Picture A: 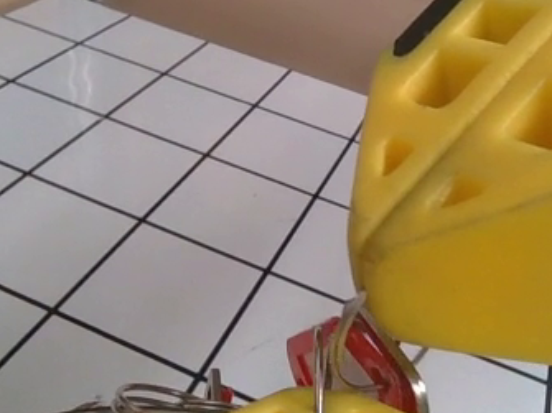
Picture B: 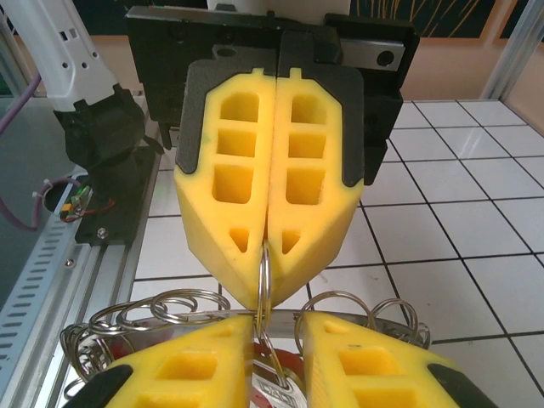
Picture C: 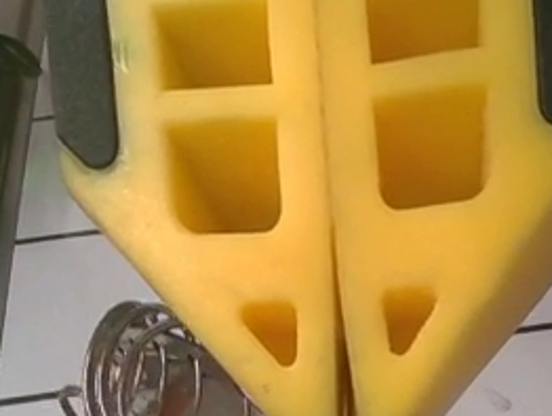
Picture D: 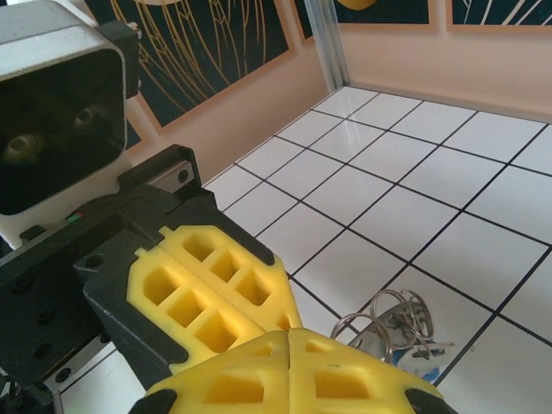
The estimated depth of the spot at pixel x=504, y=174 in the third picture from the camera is 3 inches.
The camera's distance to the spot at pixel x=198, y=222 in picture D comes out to 5 inches.
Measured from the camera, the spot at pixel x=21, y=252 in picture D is 5 inches away.
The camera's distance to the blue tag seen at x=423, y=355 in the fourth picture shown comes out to 13 inches.
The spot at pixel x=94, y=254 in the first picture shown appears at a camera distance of 18 inches.
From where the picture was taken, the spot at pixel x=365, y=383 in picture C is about 3 inches away.
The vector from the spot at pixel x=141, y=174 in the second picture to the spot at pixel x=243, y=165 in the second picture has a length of 17 inches.
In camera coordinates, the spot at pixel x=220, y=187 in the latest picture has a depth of 26 inches.
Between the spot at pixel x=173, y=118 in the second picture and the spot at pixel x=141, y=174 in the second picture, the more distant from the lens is the spot at pixel x=141, y=174 in the second picture.
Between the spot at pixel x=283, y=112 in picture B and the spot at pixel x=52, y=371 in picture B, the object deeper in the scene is the spot at pixel x=52, y=371 in picture B.
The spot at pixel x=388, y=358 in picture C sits 3 inches from the camera.
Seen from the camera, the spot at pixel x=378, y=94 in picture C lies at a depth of 3 inches.
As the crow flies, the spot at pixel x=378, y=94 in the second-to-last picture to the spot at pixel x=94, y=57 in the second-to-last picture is 1 inch.
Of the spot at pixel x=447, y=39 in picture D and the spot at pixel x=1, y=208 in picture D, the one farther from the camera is the spot at pixel x=447, y=39 in picture D.
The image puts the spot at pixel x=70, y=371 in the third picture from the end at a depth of 12 inches.
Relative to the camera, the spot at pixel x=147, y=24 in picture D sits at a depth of 24 inches.
